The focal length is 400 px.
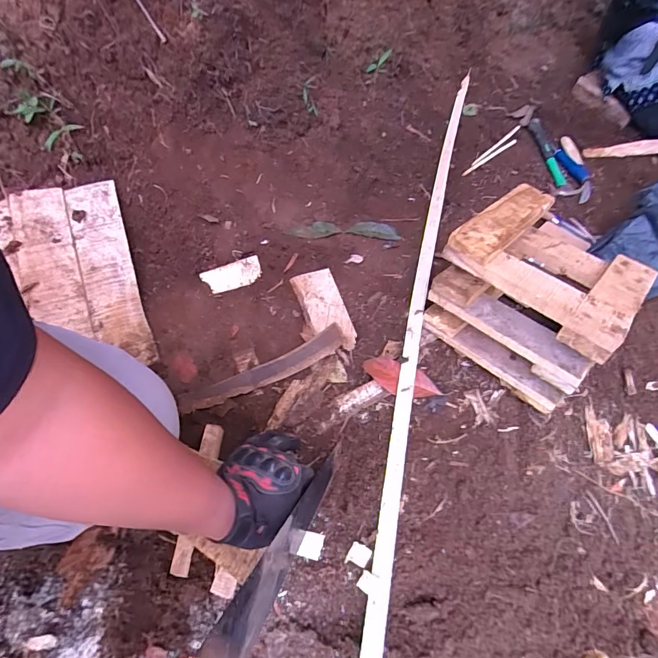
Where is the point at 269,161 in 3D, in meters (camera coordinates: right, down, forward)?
(-0.124, -0.349, 0.838)

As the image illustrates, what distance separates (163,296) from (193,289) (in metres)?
0.05

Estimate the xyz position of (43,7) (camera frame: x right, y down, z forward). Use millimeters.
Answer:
(-499, -561, 701)

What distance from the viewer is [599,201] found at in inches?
35.33

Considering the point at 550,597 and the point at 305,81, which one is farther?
the point at 305,81

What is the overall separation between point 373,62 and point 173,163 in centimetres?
49.6

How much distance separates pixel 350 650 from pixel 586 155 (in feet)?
3.72

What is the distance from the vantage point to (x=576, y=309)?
1.652ft

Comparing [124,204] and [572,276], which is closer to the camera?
[572,276]

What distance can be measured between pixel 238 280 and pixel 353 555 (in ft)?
1.60

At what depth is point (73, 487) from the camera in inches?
10.28

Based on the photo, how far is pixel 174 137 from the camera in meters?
0.80

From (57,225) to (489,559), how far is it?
0.89 metres

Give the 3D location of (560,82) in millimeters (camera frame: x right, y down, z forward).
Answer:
(620, -660, 1075)

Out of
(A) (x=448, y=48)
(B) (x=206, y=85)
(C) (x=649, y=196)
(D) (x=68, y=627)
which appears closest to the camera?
(D) (x=68, y=627)

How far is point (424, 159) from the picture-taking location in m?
0.92

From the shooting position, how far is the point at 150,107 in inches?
30.63

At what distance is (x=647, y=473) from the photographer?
59.6 cm

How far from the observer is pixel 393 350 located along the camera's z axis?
0.69 meters

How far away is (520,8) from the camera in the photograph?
105.4 cm

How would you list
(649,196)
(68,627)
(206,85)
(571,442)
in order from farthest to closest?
1. (206,85)
2. (649,196)
3. (571,442)
4. (68,627)

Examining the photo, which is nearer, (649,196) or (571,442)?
(571,442)

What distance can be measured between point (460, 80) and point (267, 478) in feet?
3.50
